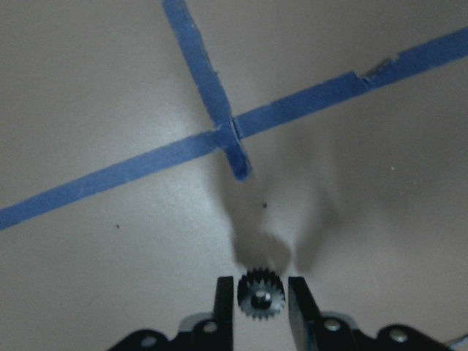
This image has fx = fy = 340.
Q: Q: how far are the fingertips from the small dark toothed bearing gear?
A: 0.4 centimeters
